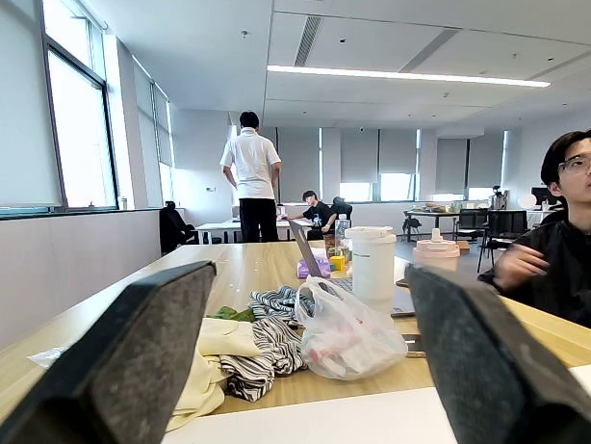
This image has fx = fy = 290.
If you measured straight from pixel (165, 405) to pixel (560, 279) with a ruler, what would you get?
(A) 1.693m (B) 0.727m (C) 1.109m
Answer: (C)
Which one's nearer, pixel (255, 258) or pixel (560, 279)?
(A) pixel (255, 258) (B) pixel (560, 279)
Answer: (B)
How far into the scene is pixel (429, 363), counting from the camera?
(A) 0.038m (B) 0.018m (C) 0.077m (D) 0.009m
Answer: (C)
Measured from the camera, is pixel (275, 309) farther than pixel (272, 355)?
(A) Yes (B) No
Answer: (A)
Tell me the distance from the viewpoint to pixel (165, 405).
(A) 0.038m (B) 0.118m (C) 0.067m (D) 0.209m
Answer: (C)
